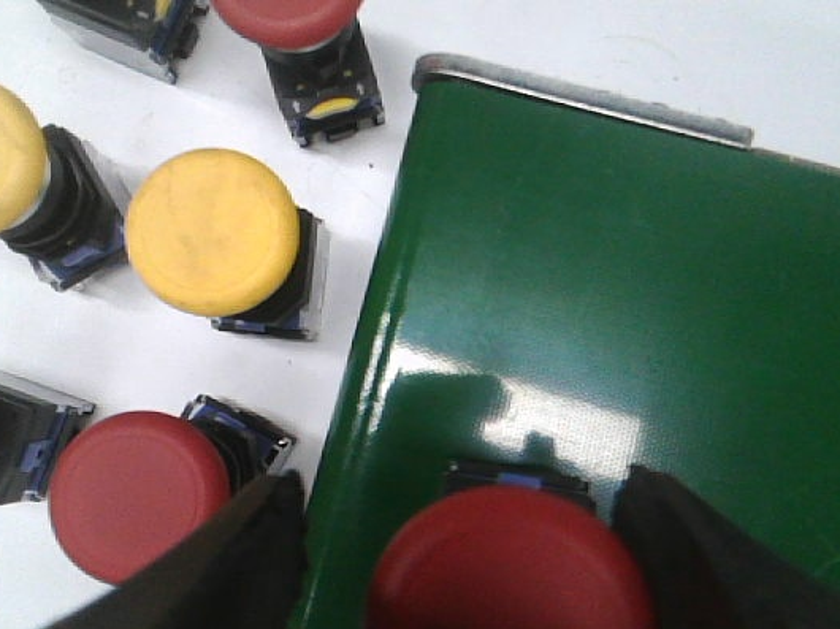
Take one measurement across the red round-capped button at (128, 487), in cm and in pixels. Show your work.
Actual size ≈ 3.7 cm
Edge pixels: (58, 539), (203, 434)
Size in pixels = √((203 - 58)² + (539 - 434)²) = 179 px
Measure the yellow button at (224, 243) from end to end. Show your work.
Actual size ≈ 3.7 cm
Edge pixels: (153, 172), (273, 292)
Size in pixels = √((273 - 153)² + (292 - 172)²) = 170 px
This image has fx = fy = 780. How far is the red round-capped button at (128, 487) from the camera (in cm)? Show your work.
Depth = focal length × actual size / size in pixels = 780 × 3.7 / 179 = 16.1 cm
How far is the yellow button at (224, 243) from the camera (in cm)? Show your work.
Depth = focal length × actual size / size in pixels = 780 × 3.7 / 170 = 17.0 cm
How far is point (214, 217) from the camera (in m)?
0.17
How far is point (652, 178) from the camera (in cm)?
18.1
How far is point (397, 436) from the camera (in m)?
0.18
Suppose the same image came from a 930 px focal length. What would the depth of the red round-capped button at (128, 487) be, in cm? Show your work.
Depth = focal length × actual size / size in pixels = 930 × 3.7 / 179 = 19.2 cm
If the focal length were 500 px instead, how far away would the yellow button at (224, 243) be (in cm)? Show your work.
Depth = focal length × actual size / size in pixels = 500 × 3.7 / 170 = 10.9 cm
